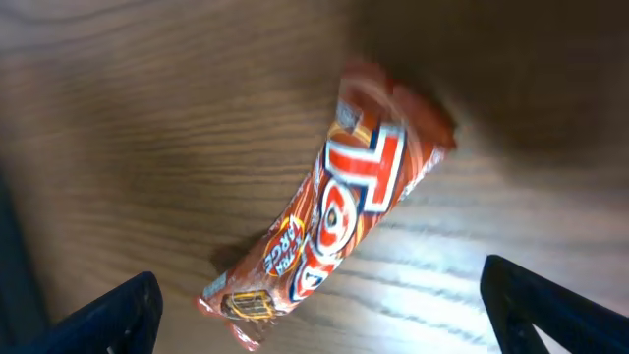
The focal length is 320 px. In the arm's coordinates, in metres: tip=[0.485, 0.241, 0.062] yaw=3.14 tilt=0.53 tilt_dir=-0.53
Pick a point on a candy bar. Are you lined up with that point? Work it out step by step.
Candy bar: at (334, 226)
Spot straight below the gripper: (356, 247)
Gap right in the image ≈ -0.008 m
Gap up in the image ≈ 0.008 m
Image right, in the arm's axes = (cos(yaw), sin(yaw)) = (cos(3.14), sin(3.14)) = (-1.000, 0.002)
Image up, in the arm's axes = (-sin(yaw), cos(yaw)) = (-0.002, -1.000)
Move = gap right · image right + gap up · image up = -0.008 · (-1.000, 0.002) + 0.008 · (-0.002, -1.000) = (0.008, -0.008) m
Target = tip + move = (0.485, 0.241) + (0.008, -0.008) = (0.493, 0.233) m
Distance to move = √(0.008² + (-0.008)²) = 0.011 m
Lined up (within 0.02 m)? 0.011 < 0.02, so yes
